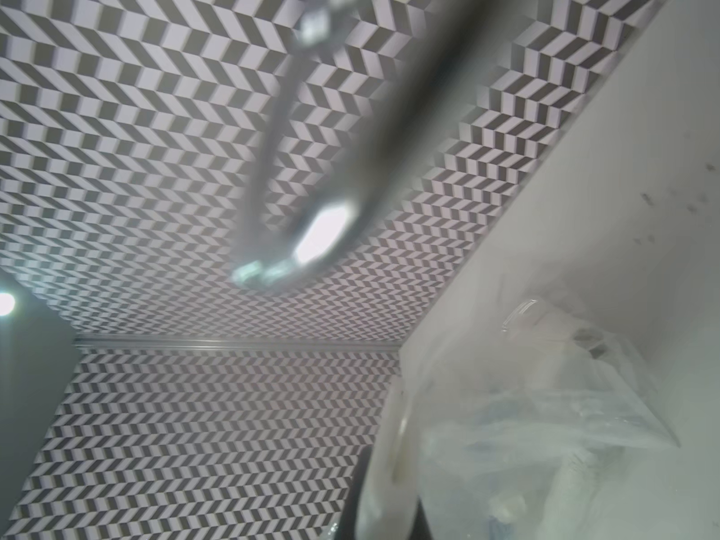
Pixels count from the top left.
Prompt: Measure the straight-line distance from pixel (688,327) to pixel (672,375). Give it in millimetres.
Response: 43 millimetres

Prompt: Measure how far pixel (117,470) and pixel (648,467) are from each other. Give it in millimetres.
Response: 909 millimetres

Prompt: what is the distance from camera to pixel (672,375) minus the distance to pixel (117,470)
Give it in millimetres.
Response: -358 millimetres

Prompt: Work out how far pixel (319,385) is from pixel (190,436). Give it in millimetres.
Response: 335 millimetres

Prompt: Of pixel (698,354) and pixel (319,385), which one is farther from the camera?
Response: pixel (319,385)

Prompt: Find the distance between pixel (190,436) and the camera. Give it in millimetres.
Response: 714 millimetres

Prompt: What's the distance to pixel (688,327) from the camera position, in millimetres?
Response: 276 millimetres

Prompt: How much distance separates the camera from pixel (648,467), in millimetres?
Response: 292 millimetres

